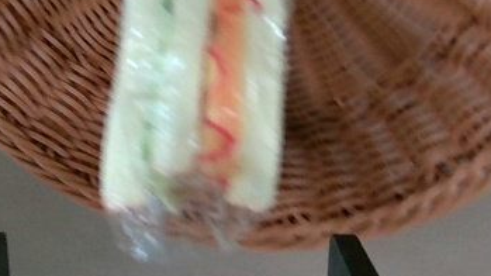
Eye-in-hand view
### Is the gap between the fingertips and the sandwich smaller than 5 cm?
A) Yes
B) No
B) No

